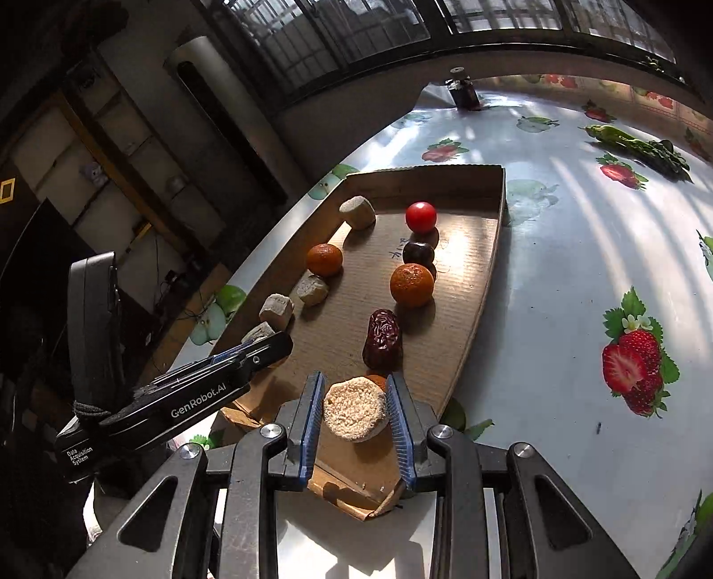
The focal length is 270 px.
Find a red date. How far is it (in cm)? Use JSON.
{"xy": [382, 352], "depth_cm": 16.6}
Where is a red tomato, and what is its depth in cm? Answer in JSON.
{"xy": [422, 214], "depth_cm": 23.0}
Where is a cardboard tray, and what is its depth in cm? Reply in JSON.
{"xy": [357, 477], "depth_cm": 14.7}
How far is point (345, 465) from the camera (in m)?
0.155
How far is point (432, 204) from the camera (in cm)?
26.9
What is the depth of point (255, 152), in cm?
149.1
